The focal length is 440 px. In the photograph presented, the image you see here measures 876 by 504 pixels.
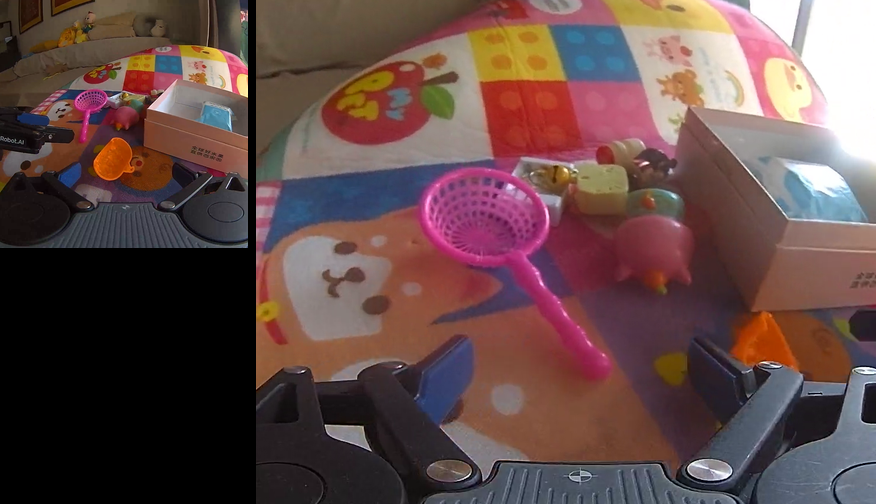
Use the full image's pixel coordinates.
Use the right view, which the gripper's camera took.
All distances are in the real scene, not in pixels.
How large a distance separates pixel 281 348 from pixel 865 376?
25.3 cm

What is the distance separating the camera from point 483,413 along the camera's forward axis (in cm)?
19.3

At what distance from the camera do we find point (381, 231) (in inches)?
11.77

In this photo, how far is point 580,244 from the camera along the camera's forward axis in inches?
12.07

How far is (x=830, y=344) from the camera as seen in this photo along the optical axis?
9.43 inches

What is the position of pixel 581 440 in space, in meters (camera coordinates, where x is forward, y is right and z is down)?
(0.186, 0.007, 0.085)

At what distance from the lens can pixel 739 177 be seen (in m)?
0.279

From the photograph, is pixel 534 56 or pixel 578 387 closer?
pixel 578 387

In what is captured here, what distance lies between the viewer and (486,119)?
41.7cm

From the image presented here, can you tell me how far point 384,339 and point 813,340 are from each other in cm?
25.2

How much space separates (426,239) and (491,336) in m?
0.102

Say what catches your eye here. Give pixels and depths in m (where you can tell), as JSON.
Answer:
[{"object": "long handle", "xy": [507, 241]}, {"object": "gold bell", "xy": [544, 176], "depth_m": 0.352}, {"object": "pale yellow block toy", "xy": [603, 188], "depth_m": 0.319}, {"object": "pink rounded pig-like toy", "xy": [654, 252], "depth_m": 0.261}, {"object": "teal toy", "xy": [657, 203], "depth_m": 0.282}]

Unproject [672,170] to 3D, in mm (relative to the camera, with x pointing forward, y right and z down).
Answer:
(401, 101, -76)

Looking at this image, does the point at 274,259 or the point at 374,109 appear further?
the point at 374,109

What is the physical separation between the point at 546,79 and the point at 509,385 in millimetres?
357

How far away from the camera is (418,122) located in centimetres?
39.2

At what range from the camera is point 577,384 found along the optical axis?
0.212 meters
